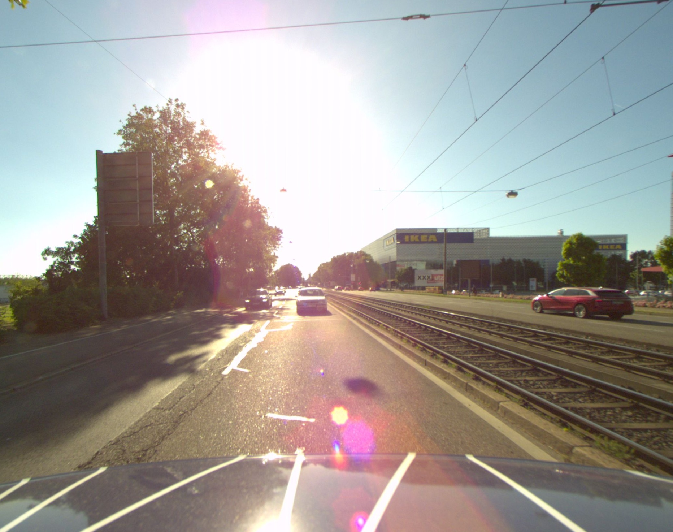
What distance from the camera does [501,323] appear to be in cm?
1559

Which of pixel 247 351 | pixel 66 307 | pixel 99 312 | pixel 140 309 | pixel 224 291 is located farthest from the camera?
pixel 224 291

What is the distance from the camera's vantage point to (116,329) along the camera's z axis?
480 inches

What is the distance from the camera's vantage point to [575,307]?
17.9 metres

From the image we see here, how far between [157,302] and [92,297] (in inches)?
209

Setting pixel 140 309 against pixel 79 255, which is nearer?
pixel 140 309

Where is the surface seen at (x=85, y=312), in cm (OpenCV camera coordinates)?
(-1019, 187, 1202)

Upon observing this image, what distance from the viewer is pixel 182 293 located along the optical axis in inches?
904

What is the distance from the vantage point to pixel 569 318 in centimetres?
1827

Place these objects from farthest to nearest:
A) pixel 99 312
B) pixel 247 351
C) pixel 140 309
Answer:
pixel 140 309 → pixel 99 312 → pixel 247 351

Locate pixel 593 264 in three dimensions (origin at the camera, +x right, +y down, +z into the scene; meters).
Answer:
(24.41, 0.00, 35.07)

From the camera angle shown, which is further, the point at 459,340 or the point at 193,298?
the point at 193,298

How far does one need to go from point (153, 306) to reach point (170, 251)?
29.5 ft

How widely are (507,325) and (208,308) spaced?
62.8ft

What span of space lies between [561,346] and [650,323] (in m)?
9.85

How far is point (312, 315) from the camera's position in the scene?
17.4 m

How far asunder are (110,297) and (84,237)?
38.7 ft

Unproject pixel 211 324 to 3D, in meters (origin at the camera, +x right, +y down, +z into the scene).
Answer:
(-5.81, 2.68, 14.30)

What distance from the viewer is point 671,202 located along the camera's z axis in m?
72.7

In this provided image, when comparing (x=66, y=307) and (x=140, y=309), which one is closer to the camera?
(x=66, y=307)

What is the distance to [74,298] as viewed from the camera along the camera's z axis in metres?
12.6

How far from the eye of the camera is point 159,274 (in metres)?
25.0

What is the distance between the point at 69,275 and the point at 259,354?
2016 cm
